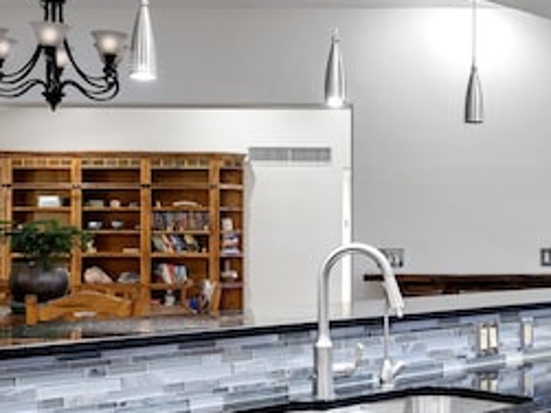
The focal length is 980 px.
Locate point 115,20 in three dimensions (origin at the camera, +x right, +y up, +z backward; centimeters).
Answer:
(-93, 110, -609)

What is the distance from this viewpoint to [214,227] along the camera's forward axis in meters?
9.31

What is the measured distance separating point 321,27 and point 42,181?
465 cm

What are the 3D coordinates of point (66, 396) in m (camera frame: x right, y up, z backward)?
(-0.44, -0.41, -2.18)

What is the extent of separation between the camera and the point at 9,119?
10006 millimetres

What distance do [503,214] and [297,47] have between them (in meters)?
1.58

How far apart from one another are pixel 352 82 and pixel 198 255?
386 centimetres

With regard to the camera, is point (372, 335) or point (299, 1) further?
point (299, 1)

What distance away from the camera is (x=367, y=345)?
2726 millimetres

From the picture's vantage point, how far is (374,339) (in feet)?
9.02

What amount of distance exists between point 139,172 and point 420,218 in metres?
4.25

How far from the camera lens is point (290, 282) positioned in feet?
31.6

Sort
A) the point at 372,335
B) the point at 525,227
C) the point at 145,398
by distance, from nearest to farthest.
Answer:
the point at 145,398 < the point at 372,335 < the point at 525,227

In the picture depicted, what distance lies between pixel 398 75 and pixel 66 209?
15.2 ft

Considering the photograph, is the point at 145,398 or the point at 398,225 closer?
the point at 145,398

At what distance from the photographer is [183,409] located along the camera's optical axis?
233 cm

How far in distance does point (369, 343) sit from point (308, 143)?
6938mm

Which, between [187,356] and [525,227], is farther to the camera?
[525,227]

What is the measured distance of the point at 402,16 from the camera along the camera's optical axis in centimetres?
581

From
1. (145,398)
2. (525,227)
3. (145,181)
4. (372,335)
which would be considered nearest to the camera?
(145,398)

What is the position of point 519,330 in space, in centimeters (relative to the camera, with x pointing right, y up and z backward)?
(80, -41, -317)

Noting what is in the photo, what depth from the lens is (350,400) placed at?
2.48 metres

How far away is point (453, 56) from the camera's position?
577 centimetres
